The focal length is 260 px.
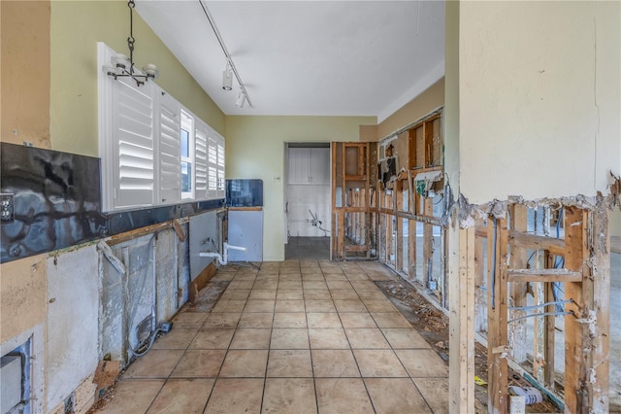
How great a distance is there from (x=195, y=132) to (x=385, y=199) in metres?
3.27

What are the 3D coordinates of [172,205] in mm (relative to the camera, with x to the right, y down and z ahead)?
(-1446, -15, 2756)

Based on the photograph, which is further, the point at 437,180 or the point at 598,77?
the point at 437,180

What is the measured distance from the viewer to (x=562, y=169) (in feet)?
4.45

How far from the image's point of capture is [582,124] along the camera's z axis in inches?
53.1

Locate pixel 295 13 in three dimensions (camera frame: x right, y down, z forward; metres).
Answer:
(-0.12, -1.59, 2.17)

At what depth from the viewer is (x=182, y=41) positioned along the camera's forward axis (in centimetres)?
259

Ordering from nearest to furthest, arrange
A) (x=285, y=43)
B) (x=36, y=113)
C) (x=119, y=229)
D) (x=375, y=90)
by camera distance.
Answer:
(x=36, y=113)
(x=119, y=229)
(x=285, y=43)
(x=375, y=90)

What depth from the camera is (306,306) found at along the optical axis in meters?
3.11

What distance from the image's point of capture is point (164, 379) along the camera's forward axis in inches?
74.7

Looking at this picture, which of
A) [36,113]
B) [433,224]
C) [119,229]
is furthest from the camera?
[433,224]

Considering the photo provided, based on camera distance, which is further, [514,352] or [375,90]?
[375,90]

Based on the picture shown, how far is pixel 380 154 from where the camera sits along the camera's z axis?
196 inches

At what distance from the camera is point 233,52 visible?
2.79 meters

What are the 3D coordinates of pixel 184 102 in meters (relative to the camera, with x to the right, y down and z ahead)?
(-1.50, -1.24, 3.13)

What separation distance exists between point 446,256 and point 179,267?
9.91 feet

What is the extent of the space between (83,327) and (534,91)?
2800mm

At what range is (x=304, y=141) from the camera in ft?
16.7

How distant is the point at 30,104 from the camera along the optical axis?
125cm

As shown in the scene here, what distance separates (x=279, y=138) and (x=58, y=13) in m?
3.74

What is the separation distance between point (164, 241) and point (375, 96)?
11.6 ft

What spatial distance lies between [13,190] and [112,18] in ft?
4.67

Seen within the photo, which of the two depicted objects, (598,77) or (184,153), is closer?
(598,77)
